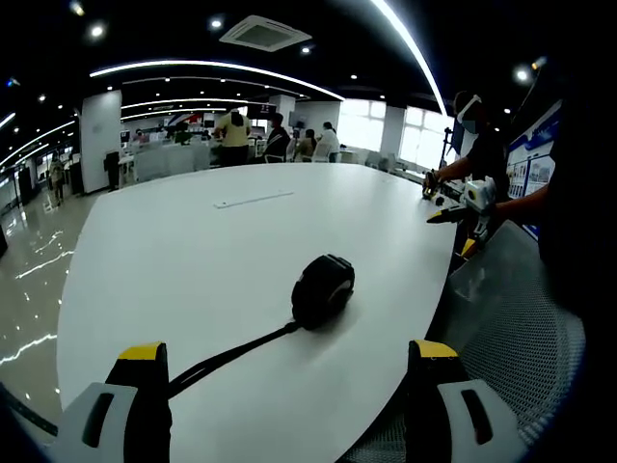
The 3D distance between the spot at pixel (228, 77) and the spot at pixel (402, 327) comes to 595 centimeters.
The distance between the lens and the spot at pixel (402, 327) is 25 centimeters.
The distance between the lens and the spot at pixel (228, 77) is 374 centimeters.
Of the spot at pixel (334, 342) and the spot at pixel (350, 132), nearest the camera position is the spot at pixel (334, 342).
